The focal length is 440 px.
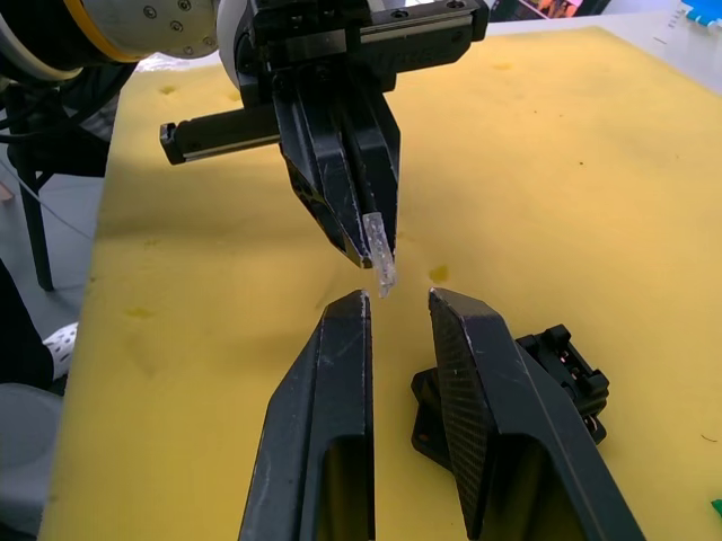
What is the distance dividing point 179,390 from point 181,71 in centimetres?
32.9

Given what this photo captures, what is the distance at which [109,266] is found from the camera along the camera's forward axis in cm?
24.2

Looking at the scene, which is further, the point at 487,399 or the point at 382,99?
the point at 382,99

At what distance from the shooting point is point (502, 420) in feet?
0.20

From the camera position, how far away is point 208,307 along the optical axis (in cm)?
22.4

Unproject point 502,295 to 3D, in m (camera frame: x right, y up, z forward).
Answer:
(0.073, -0.017, 0.239)

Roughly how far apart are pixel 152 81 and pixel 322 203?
34.8 cm

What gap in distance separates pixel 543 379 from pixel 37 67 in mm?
273

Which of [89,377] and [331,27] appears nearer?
[331,27]

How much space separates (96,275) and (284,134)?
0.527 ft

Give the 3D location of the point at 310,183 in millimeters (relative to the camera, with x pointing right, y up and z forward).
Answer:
(-16, 24, 130)

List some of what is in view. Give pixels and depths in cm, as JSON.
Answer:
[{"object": "pale whitish fuse", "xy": [381, 256], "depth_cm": 11.4}]

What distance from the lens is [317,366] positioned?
0.07 m

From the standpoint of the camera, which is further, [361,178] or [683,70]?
[683,70]

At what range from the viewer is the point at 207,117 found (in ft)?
0.53

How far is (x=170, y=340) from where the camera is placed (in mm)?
209

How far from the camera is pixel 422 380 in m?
0.19

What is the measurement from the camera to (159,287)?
232mm
